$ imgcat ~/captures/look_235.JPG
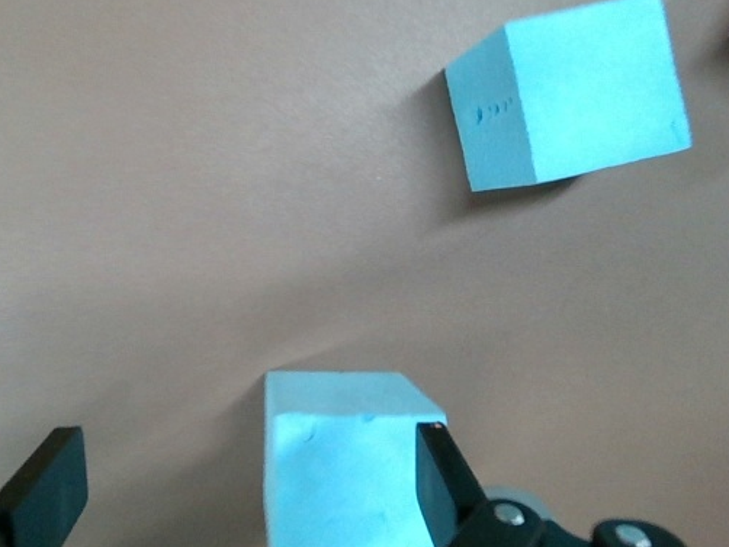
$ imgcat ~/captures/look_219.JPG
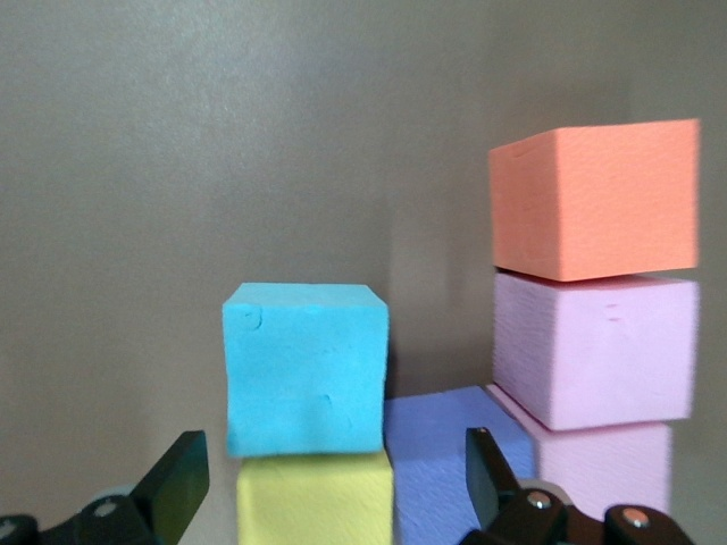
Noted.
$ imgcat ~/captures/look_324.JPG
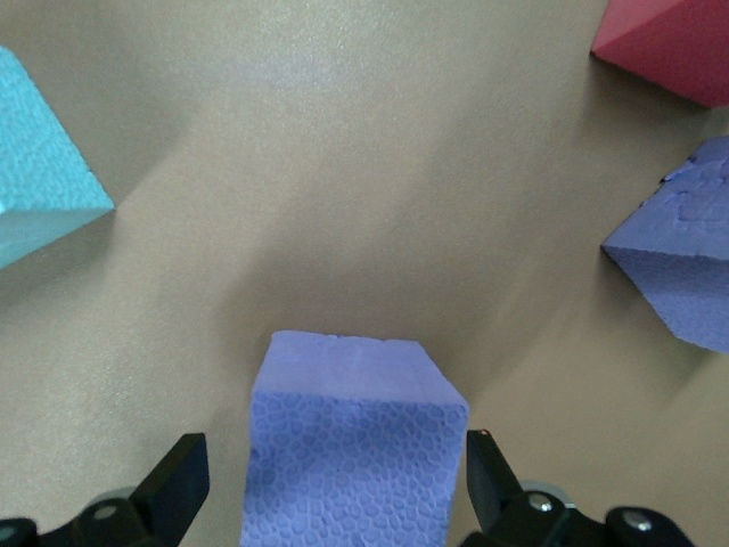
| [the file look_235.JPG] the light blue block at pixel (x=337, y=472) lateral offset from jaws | 2.8 cm right. |
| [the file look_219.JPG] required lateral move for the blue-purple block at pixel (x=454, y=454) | Right. |
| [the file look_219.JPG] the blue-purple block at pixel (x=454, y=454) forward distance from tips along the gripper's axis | 1.2 cm. |
